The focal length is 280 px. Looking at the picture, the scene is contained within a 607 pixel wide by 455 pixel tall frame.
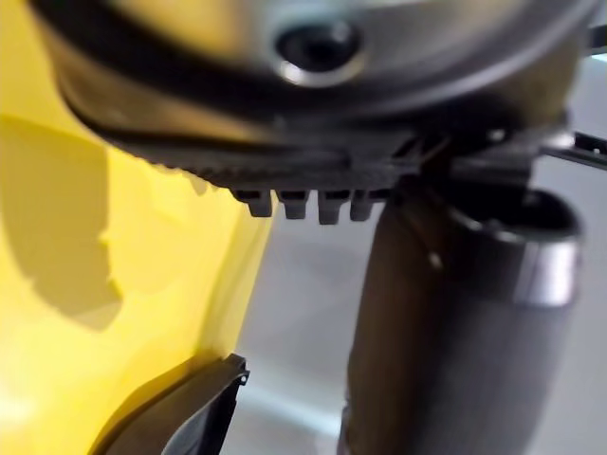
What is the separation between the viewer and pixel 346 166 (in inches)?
2.46

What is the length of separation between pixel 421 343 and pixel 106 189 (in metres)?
0.142

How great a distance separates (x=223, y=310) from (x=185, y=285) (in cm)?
13.5

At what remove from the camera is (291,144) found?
0.052m

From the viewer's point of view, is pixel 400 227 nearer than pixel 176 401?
Yes

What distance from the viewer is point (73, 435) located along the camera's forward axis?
0.145 meters

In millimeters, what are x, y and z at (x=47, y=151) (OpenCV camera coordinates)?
(-91, -32, 96)

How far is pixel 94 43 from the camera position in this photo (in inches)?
1.59

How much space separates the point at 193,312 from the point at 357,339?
0.231 metres

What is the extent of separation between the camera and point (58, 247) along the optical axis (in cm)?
10.9

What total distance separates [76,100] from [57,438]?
167mm

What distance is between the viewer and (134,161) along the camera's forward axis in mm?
139

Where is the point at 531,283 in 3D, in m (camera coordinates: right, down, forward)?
(0.031, 0.006, 0.040)

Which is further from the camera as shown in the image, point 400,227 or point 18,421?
point 18,421

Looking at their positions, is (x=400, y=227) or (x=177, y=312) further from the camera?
(x=177, y=312)

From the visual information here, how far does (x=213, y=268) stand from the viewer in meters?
0.283

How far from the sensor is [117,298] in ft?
0.500

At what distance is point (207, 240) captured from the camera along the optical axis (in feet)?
0.817

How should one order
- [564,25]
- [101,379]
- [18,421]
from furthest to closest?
[101,379]
[18,421]
[564,25]

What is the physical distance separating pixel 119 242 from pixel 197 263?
0.331 ft

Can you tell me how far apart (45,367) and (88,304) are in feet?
0.095

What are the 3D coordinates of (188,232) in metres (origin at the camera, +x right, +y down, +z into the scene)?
(-0.095, -0.008, 0.212)

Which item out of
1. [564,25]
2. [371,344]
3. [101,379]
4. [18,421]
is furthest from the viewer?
[101,379]
